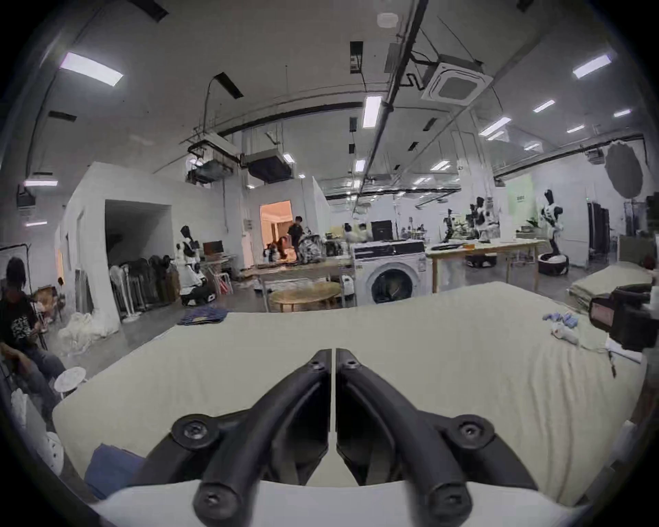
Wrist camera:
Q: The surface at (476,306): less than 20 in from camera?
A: No.
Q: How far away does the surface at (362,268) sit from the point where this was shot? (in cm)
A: Around 148.1 cm.
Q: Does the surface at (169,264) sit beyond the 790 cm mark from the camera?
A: No.
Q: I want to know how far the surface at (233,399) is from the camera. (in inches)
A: Around 15.2 in.
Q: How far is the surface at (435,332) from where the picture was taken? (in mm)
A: Around 617 mm.
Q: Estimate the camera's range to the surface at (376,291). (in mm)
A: Around 1543 mm.
